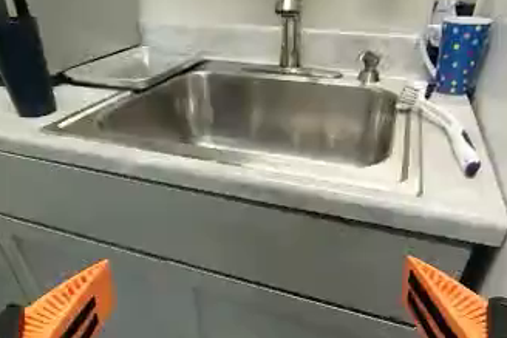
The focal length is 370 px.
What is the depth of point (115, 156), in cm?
55.4
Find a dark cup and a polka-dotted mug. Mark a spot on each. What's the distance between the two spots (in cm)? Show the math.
Dark cup: pixel (13, 40), depth ≈ 59.8 cm
Polka-dotted mug: pixel (462, 33), depth ≈ 68.4 cm
Difference in the image plane ≈ 79.0 cm
Depth difference = 68.4 - 59.8 = 8.6 cm
Total distance = √(difference in the image plane² + depth difference²) = √(79.0² + 8.6²) = 79.5 cm
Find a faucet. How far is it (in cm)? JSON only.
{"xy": [291, 0], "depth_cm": 81.6}
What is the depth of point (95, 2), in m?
0.887
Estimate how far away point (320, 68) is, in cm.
91.7
